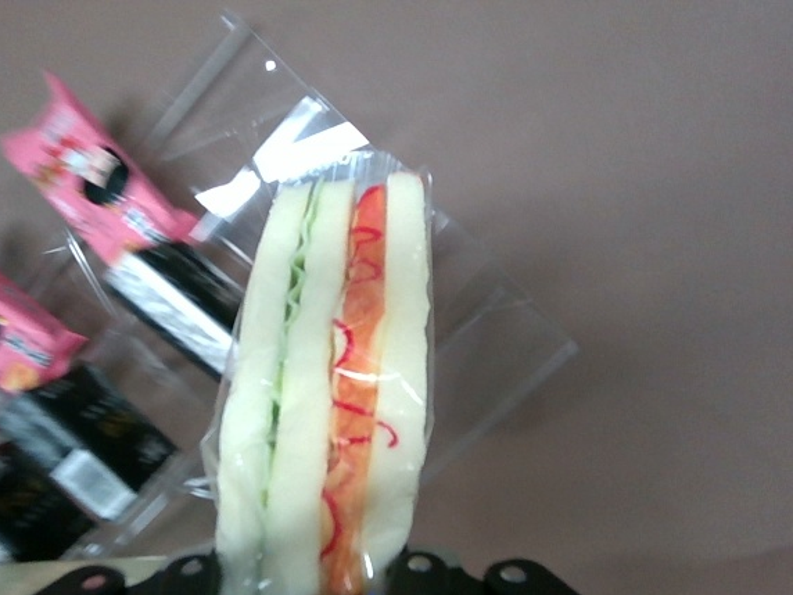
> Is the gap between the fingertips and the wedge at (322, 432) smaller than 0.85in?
no
